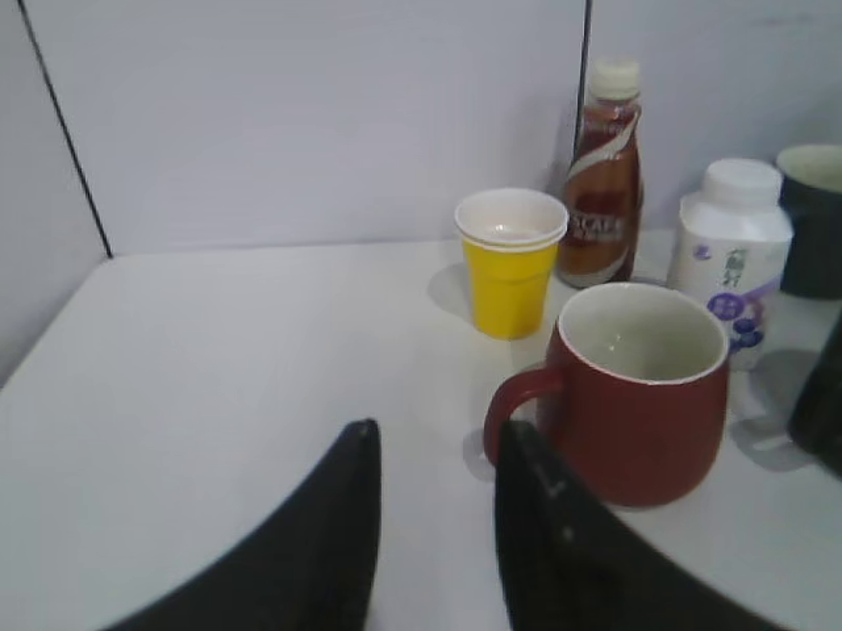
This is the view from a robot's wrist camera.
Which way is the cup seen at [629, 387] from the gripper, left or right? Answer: Right
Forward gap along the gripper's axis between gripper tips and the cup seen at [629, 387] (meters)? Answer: 0.15 meters
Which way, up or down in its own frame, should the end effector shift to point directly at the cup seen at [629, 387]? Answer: Down
